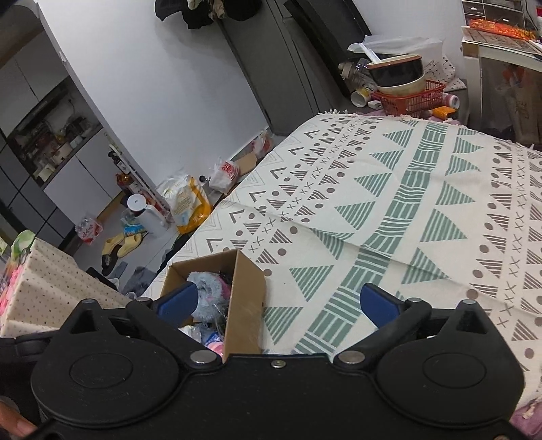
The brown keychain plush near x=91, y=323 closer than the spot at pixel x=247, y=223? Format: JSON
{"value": null}
